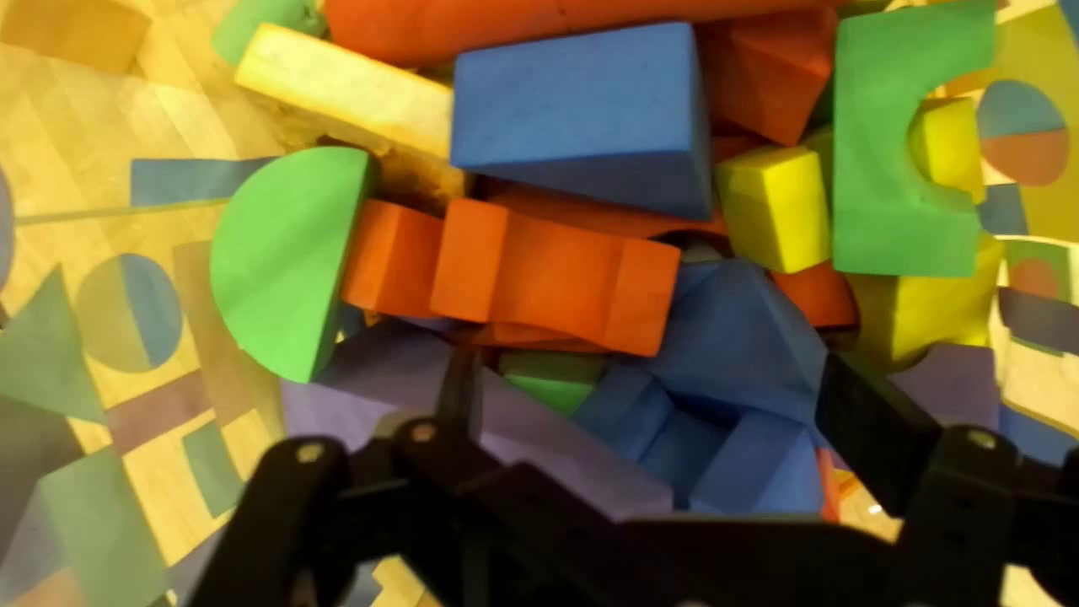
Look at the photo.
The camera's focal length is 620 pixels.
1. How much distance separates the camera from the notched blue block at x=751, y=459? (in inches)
The depth is 7.2 in.
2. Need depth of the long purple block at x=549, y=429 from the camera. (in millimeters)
Roughly 205 mm from the viewpoint.
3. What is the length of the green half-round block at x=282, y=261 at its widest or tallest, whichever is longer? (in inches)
2.8 in, roughly.
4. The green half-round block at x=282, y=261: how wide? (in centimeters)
Best guess: 4.1 cm.
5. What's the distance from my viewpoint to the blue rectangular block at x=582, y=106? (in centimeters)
About 17.5 cm.
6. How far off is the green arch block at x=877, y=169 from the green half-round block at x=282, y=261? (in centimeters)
About 18.6 cm, straight-line.
